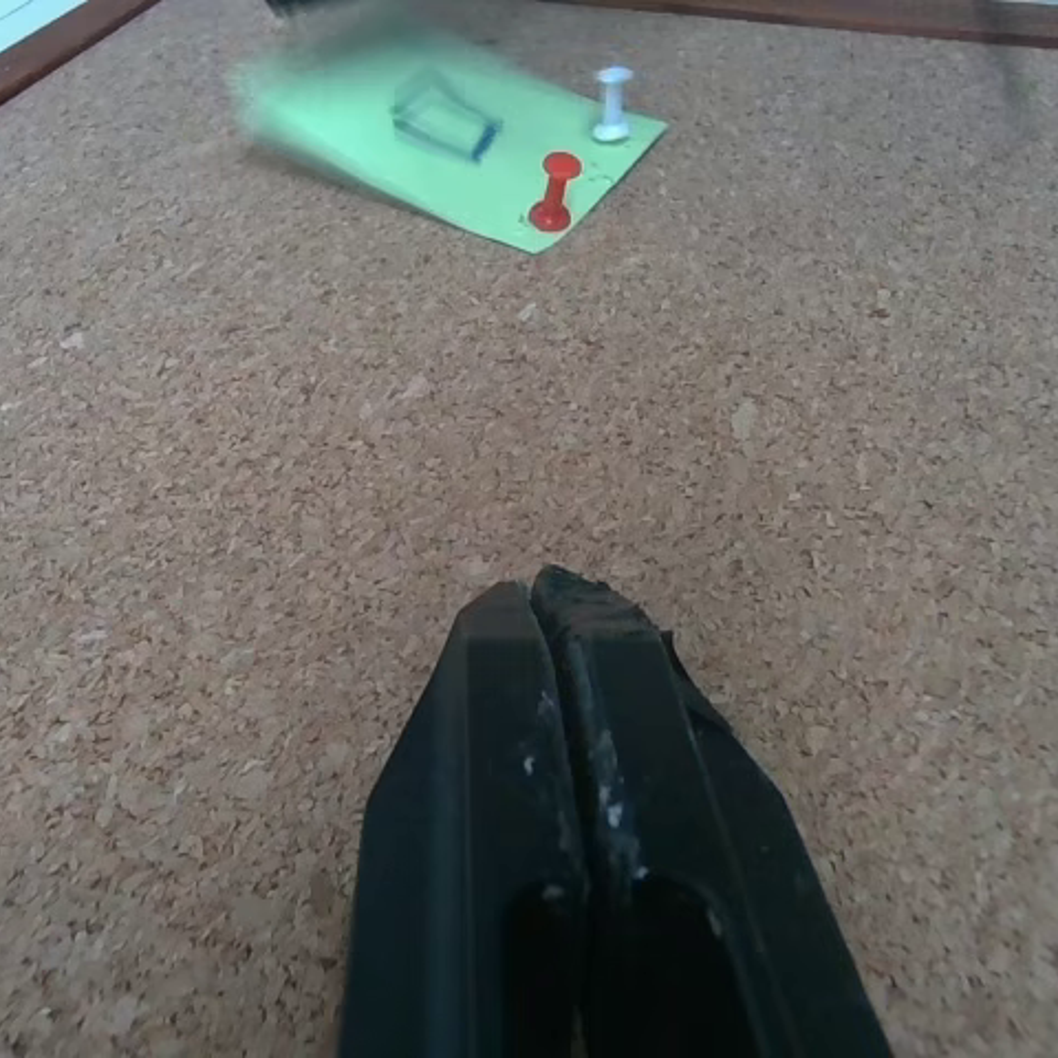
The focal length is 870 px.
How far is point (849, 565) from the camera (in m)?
0.109
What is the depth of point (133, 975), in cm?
8.4
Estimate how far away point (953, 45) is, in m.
0.197
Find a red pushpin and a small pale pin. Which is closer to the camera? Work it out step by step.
Red pushpin: pixel (552, 199), depth ≈ 15.9 cm
Small pale pin: pixel (613, 100), depth ≈ 18.0 cm
Depths: 15.9 < 18.0
Closer to the camera: red pushpin
